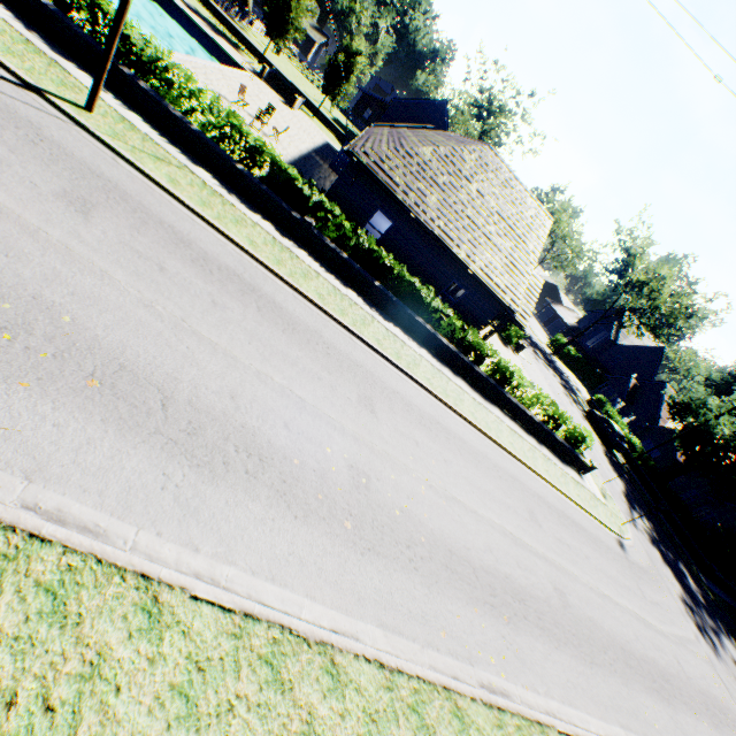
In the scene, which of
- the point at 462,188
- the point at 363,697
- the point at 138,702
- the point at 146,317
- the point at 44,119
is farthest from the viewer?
the point at 462,188

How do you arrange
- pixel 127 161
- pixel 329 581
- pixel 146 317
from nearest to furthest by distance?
pixel 329 581
pixel 146 317
pixel 127 161

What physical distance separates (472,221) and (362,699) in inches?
714

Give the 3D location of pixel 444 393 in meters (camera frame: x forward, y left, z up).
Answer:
(14.65, -3.04, -1.03)

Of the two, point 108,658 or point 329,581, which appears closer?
point 108,658

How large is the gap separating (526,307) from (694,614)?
59.6ft

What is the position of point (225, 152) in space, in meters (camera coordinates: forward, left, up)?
(12.88, 4.97, 7.55)

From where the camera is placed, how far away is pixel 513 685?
24.7ft

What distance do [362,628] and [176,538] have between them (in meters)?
3.37

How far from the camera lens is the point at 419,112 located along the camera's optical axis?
160ft

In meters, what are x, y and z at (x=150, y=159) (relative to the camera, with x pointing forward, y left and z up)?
(10.61, 6.28, 6.02)

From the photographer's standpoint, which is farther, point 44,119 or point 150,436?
point 44,119

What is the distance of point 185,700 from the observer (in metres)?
4.00

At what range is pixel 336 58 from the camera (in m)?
35.0

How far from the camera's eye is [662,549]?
928 inches

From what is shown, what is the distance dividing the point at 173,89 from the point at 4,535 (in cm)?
1499

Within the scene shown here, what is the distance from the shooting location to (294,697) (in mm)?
4711

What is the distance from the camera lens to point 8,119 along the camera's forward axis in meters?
7.89

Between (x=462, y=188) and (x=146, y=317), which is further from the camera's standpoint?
(x=462, y=188)

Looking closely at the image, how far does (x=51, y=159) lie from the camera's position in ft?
26.2

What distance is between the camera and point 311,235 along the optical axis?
46.7 ft

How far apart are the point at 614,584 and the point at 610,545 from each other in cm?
302

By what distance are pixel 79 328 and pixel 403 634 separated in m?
7.57
